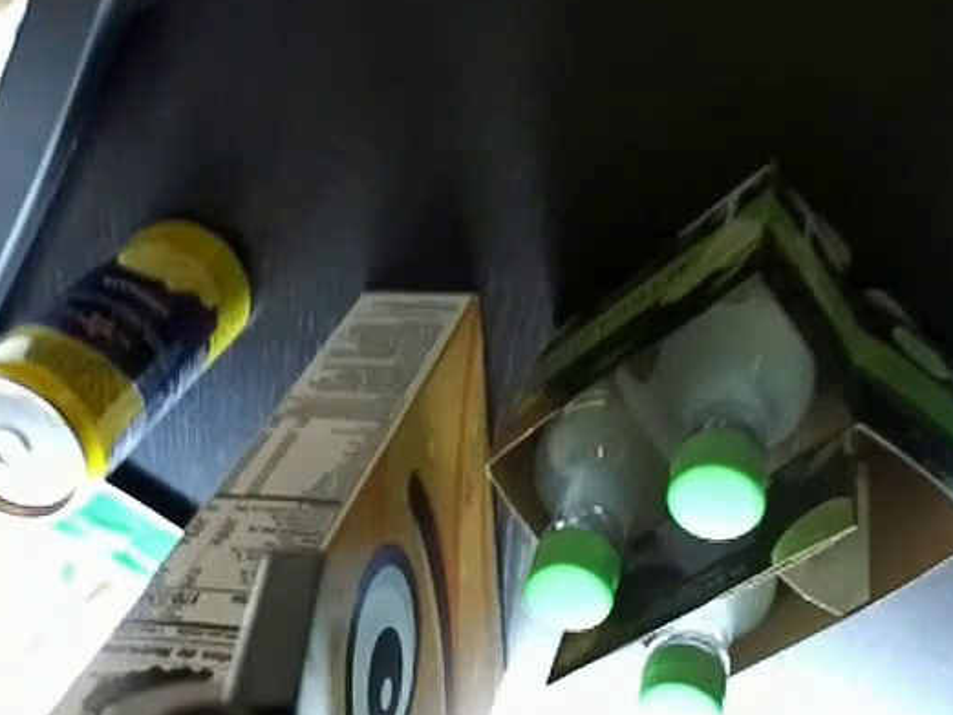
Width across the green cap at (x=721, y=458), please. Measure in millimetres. 24 millimetres.
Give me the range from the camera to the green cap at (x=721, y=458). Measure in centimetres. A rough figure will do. 35 centimetres.
